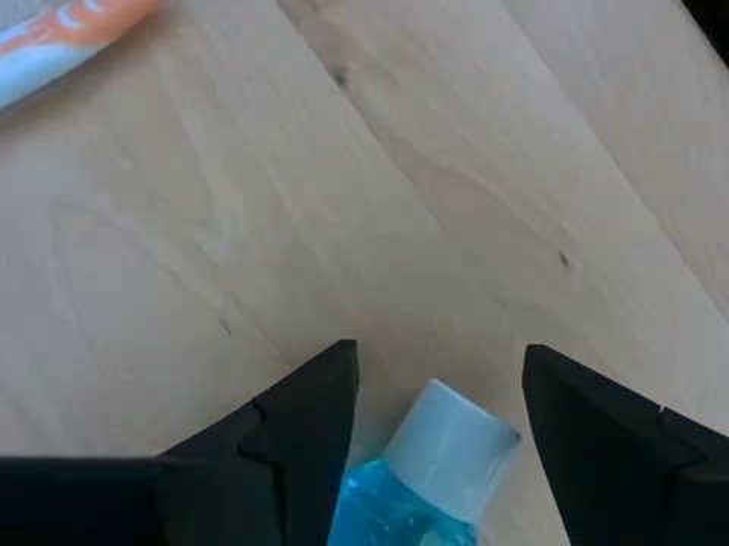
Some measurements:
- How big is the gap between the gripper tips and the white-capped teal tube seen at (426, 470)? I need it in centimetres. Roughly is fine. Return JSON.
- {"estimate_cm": 2}
